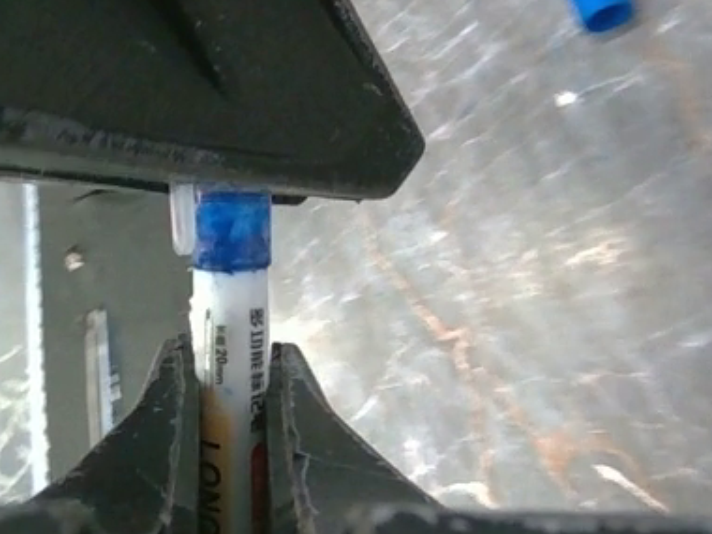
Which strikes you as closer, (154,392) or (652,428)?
(154,392)

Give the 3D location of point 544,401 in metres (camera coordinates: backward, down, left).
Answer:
(-0.248, 0.040, -0.054)

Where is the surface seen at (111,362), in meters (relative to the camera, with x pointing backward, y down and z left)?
(-0.366, 0.045, 0.114)

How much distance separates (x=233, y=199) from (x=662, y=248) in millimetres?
159

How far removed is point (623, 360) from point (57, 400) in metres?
0.269

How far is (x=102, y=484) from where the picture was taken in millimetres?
81

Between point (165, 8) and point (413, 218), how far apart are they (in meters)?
0.194

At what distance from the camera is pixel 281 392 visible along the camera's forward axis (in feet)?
0.374

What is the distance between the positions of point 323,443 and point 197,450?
0.049ft

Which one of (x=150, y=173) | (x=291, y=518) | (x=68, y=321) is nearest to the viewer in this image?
(x=291, y=518)

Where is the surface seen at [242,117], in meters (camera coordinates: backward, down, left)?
(-0.102, -0.019, 0.015)

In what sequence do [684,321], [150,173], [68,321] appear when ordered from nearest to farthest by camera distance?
1. [150,173]
2. [684,321]
3. [68,321]

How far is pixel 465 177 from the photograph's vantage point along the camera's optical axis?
273 mm

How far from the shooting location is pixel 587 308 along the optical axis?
24.4cm

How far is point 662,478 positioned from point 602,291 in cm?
5.3

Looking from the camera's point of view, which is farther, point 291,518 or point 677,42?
point 677,42

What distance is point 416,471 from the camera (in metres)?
0.270

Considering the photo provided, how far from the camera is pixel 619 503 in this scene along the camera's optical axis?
233mm

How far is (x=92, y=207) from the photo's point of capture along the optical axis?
387 mm

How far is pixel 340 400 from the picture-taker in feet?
0.957

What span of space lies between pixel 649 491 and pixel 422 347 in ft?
0.263

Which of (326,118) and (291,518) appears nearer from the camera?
(291,518)

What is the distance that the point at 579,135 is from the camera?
0.827ft
